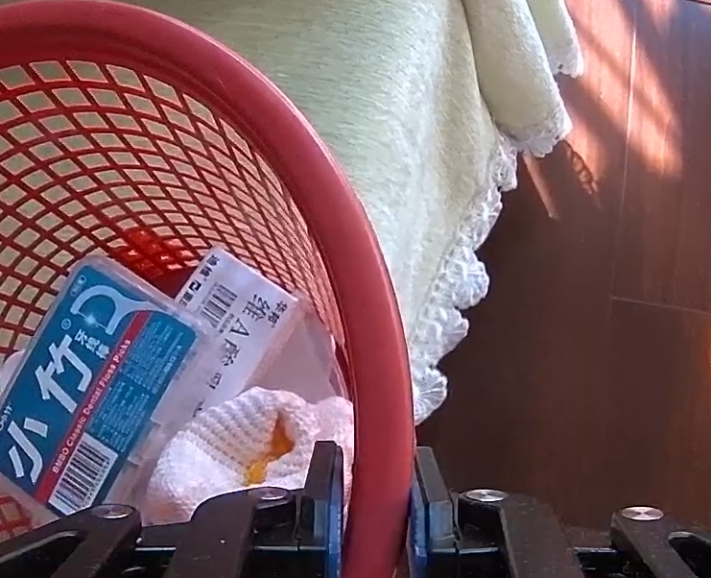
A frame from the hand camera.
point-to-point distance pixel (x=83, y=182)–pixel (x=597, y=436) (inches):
23.1
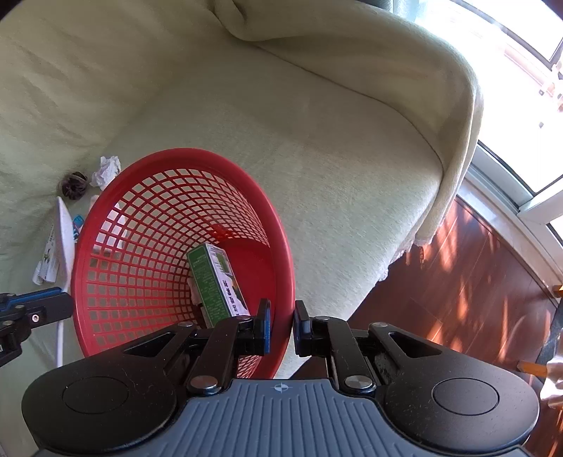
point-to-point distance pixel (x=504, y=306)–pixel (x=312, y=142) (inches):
33.3
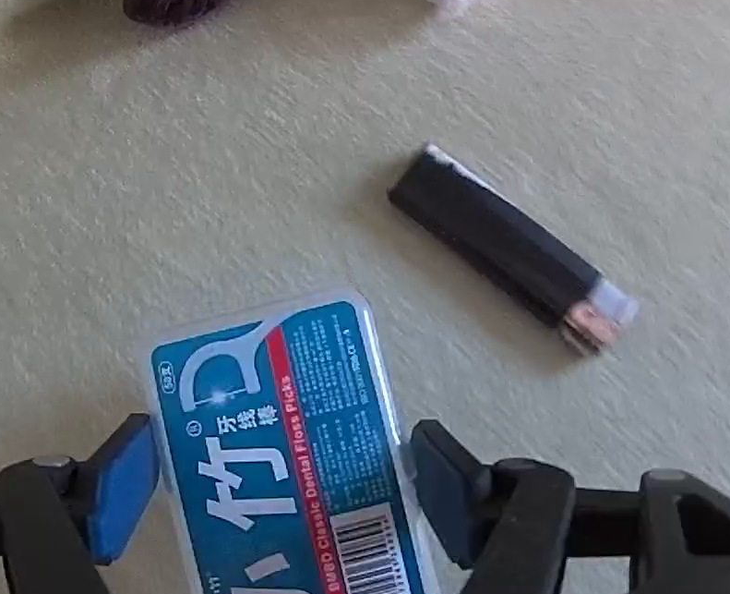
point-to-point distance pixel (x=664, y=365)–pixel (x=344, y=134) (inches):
5.0
